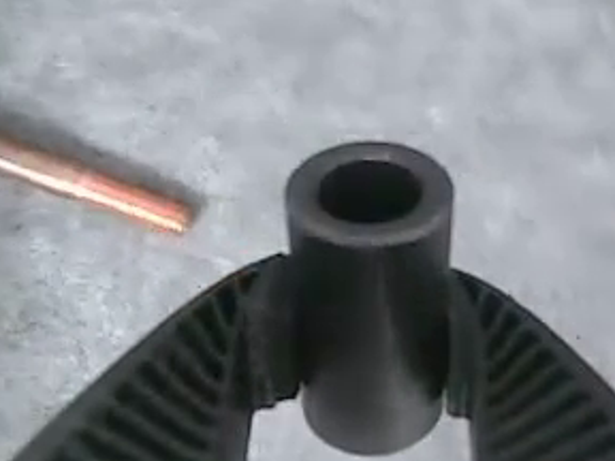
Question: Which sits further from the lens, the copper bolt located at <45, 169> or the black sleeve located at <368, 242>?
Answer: copper bolt

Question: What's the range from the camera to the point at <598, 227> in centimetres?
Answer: 24.6

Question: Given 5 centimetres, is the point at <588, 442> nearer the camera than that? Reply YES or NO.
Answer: NO

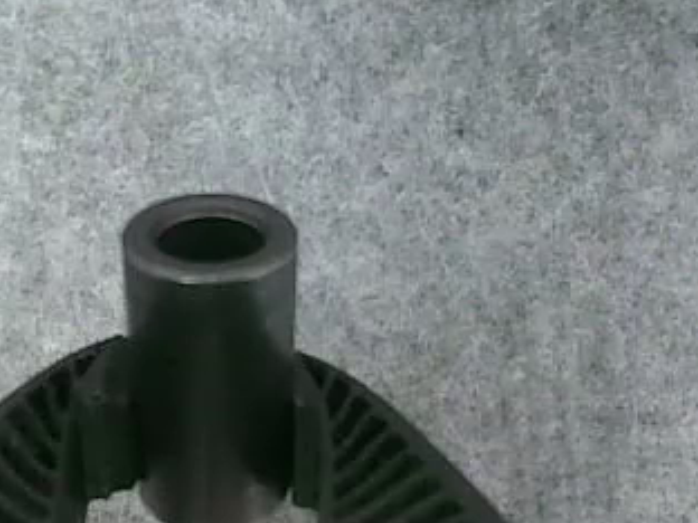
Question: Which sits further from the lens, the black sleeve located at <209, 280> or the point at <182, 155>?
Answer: point at <182, 155>

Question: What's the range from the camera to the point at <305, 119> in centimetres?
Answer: 22.9

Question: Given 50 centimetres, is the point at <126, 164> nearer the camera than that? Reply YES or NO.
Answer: YES

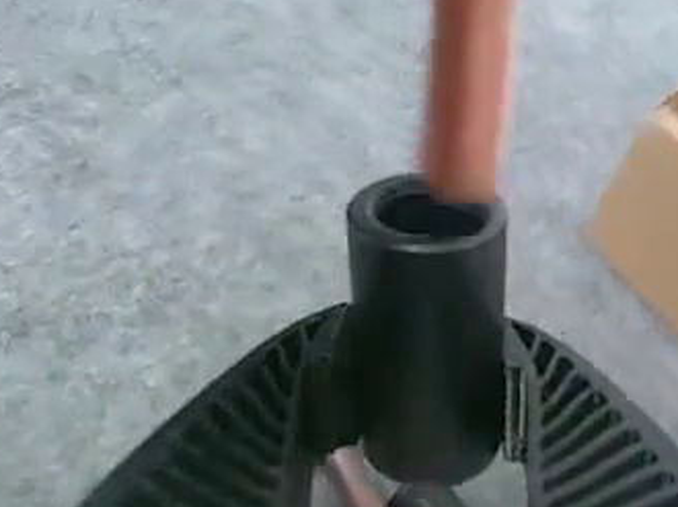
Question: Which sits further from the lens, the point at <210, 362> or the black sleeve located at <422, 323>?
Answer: point at <210, 362>

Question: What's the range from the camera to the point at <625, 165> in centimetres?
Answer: 31.3

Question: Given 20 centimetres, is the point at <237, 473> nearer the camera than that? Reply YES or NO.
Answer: YES

